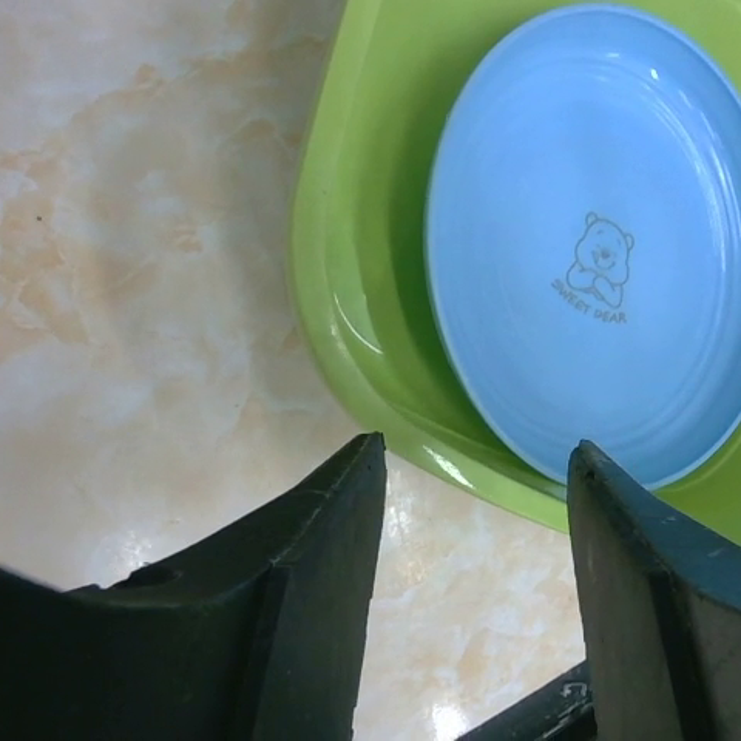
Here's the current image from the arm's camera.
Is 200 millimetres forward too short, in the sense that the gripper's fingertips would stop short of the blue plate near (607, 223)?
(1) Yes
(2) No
2
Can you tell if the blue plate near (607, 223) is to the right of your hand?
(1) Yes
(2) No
1
